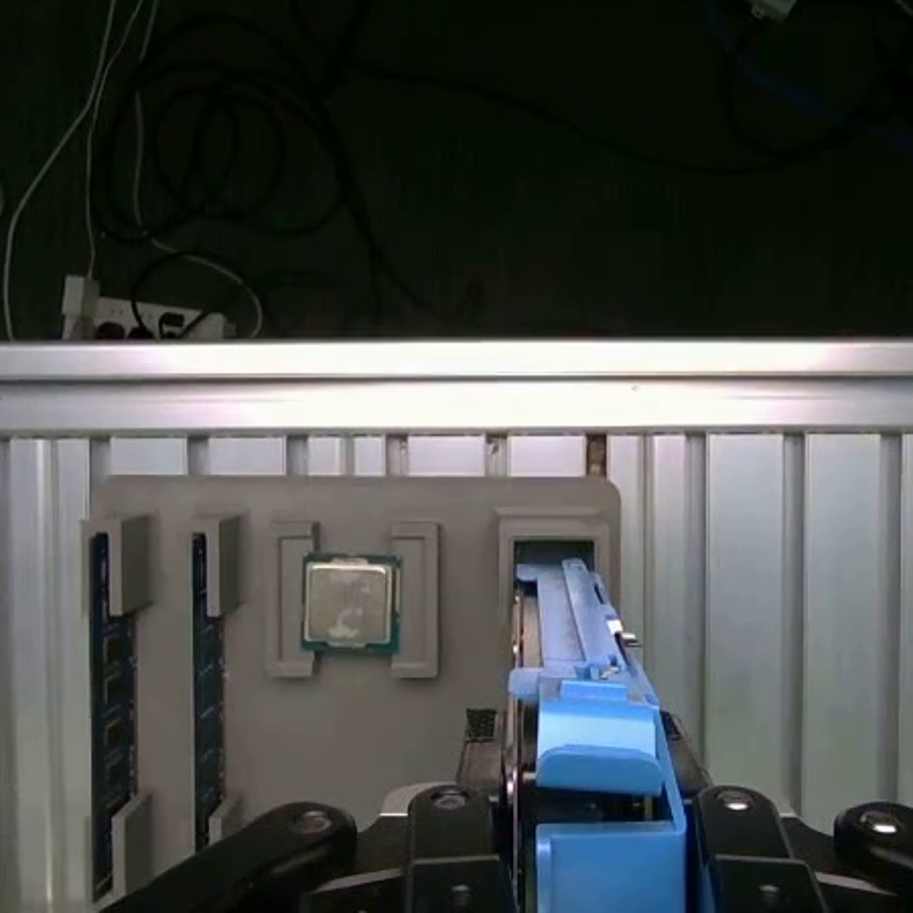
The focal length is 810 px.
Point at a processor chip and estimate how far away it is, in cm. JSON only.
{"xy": [349, 601], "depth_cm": 30.1}
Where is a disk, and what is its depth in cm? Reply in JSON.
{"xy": [569, 619], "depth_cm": 19.6}
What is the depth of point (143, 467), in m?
0.318
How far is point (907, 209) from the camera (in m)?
1.158
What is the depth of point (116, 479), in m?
0.313
